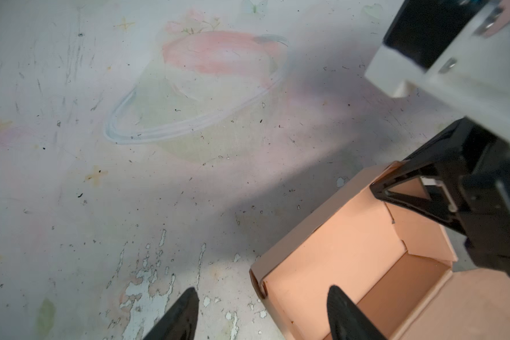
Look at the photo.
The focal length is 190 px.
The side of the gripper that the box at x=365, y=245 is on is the right.
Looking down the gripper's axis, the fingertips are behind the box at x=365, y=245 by 0.093 metres.
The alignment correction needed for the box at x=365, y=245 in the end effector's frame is 0.113 metres right and 0.060 metres down.
